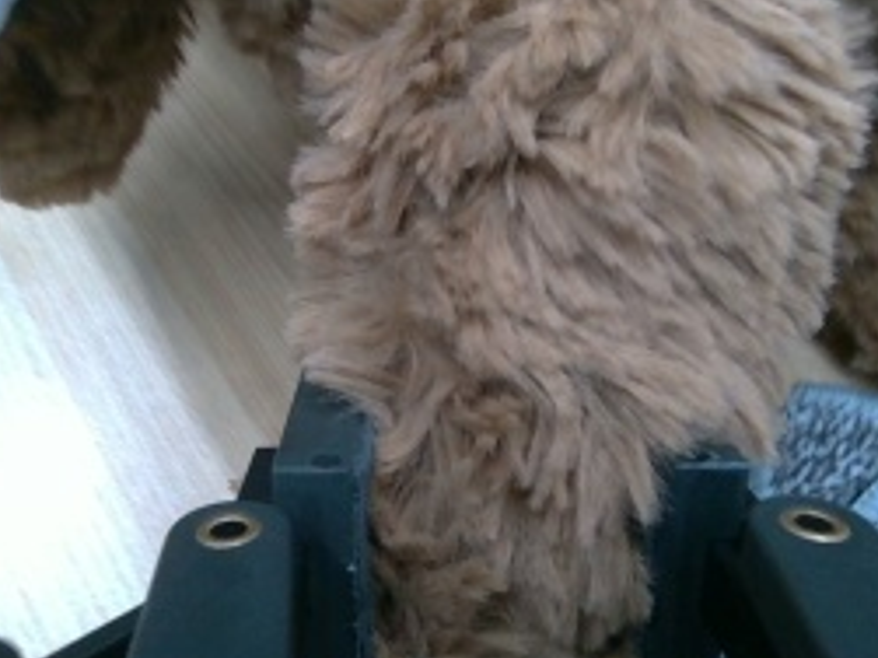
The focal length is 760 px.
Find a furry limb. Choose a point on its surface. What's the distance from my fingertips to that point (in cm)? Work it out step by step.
Where the fingertips would meet: at (468, 390), depth ~ 11.2 cm
Furry limb: at (585, 89), depth ~ 7.4 cm
Forward = object depth - fingertip depth = 7.4 - 11.2 = -3.8 cm
Right of the fingertips ~ 0.9 cm
Down from the fingertips ~ -3.2 cm
Straight-line distance = sqrt(forward**2 + right**2 + down**2) = sqrt((-3.8)**2 + 0.9**2 + (-3.2)**2) = 5.0 cm
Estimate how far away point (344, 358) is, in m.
0.084
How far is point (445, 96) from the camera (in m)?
0.077
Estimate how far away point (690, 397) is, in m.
0.076
